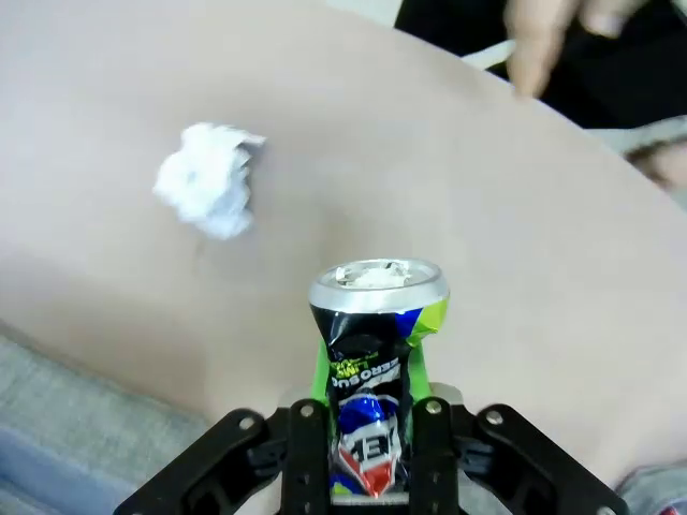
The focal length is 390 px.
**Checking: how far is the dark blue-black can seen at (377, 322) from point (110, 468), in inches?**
The distance is about 6.6 in.

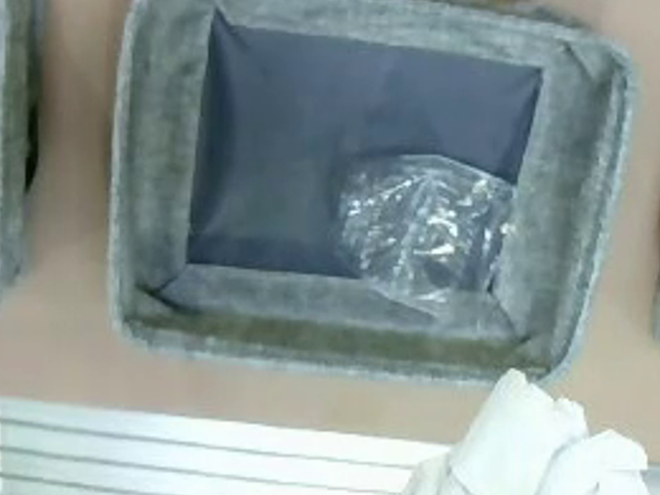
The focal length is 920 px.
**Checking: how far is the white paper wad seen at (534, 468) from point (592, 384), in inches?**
The distance is about 20.8 in.

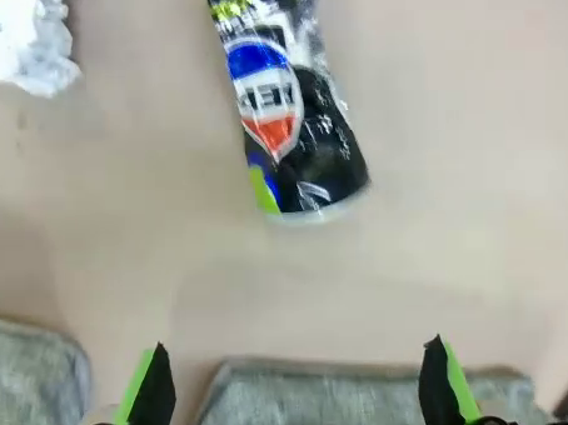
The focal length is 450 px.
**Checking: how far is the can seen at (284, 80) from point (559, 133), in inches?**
The distance is about 7.7 in.

